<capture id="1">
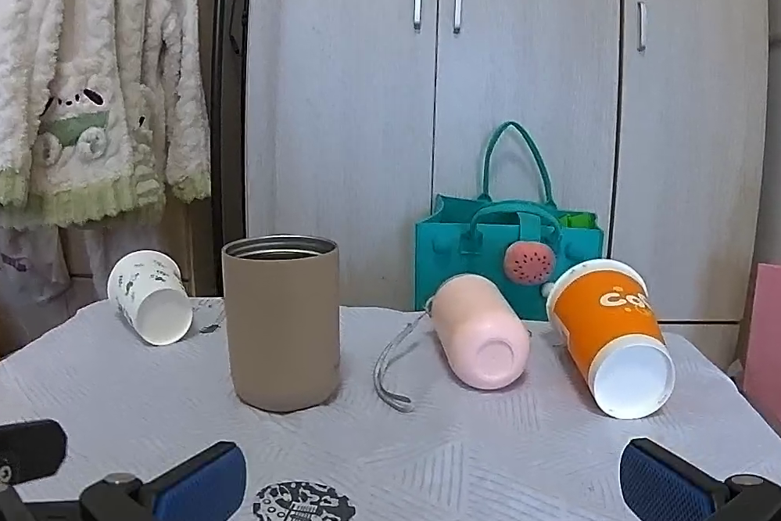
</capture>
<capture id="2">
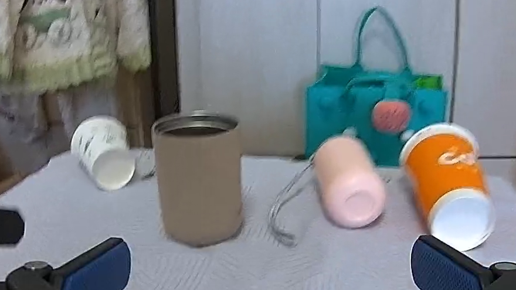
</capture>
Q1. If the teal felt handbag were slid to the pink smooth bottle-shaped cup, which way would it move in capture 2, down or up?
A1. down

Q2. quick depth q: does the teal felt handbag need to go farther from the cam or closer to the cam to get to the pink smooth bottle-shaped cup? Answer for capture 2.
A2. closer

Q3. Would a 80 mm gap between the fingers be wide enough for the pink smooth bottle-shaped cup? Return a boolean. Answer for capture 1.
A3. true

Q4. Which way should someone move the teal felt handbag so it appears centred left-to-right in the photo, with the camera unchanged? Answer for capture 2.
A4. left

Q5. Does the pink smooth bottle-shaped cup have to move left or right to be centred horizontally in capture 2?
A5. left

